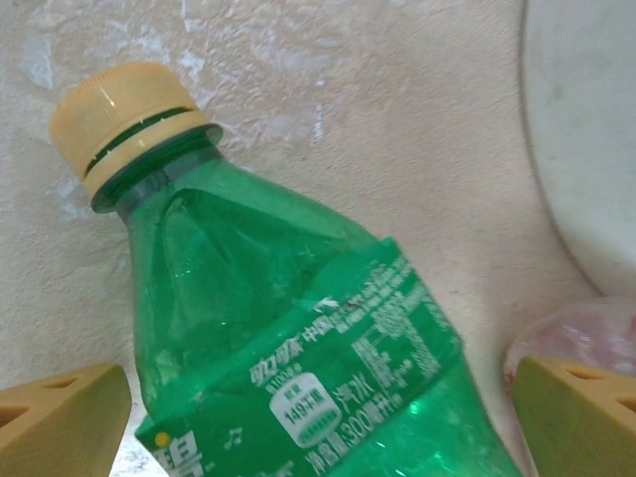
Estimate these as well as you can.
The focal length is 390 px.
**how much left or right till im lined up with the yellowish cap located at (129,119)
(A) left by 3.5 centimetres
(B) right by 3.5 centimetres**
(A)

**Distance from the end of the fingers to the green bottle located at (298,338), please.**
2.3 centimetres

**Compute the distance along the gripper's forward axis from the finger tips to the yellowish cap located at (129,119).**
0.5 centimetres

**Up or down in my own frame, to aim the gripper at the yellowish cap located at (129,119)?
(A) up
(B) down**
(A)

